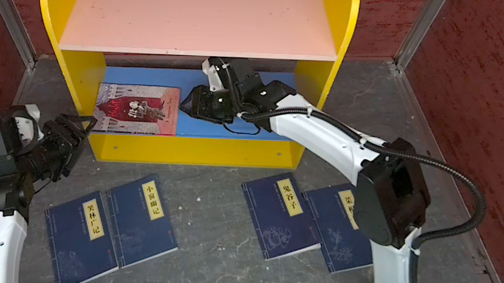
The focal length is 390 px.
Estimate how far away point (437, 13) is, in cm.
110.3
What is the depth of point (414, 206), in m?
0.54
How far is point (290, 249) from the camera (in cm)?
84.9
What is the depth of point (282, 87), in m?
0.68
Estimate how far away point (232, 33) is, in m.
0.71
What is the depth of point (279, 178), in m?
0.97
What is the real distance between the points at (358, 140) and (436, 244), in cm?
52.0
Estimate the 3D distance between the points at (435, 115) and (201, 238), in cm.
75.9
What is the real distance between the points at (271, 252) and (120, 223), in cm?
34.6
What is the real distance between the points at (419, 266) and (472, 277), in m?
0.10
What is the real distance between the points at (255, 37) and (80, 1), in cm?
35.0
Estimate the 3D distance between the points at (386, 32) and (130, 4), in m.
0.83
